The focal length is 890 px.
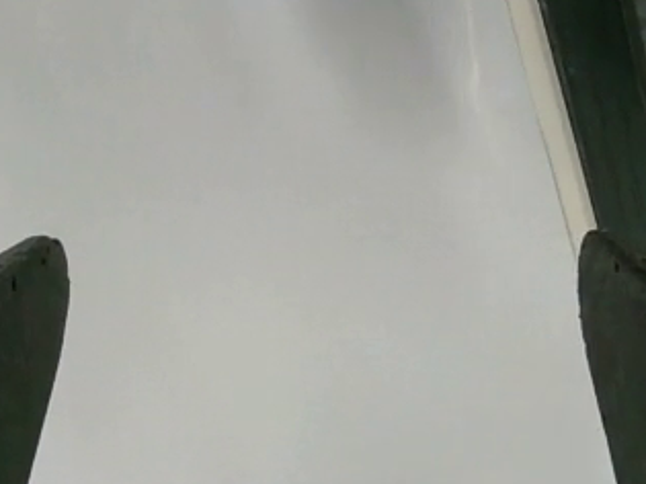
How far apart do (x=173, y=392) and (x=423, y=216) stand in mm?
119

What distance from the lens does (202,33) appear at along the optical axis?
22.2 cm

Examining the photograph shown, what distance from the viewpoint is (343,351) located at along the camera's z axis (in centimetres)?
26.3

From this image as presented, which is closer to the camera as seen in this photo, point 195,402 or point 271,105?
point 271,105

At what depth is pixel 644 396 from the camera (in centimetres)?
11.8

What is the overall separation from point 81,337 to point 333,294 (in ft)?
0.325

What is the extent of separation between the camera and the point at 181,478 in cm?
32.3

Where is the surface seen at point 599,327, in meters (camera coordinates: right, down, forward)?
(0.042, 0.013, 0.138)

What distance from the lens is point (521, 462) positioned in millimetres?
260

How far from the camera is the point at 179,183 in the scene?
252mm

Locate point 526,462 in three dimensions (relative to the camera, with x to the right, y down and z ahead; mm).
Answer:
(58, 62, 260)

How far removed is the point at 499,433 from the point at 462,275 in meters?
0.053

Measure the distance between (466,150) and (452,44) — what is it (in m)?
0.027

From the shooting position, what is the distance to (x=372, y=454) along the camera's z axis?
0.281 meters

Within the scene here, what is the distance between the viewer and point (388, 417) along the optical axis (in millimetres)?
270

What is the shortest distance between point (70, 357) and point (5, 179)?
0.069m

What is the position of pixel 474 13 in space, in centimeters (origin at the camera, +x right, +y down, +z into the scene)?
(3.4, -5.1, 19.3)

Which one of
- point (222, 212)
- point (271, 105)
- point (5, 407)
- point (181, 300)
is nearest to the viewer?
point (5, 407)

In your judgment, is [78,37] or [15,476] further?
[78,37]

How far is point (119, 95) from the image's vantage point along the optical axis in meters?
0.242

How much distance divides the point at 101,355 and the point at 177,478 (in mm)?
55

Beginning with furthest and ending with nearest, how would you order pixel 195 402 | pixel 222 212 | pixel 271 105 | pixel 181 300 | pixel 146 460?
pixel 146 460 > pixel 195 402 > pixel 181 300 > pixel 222 212 > pixel 271 105
